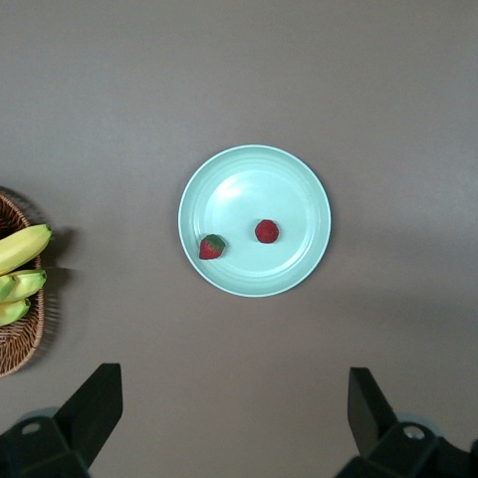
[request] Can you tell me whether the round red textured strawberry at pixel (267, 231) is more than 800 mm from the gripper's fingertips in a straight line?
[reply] nope
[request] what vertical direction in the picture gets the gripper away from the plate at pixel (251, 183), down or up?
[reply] down
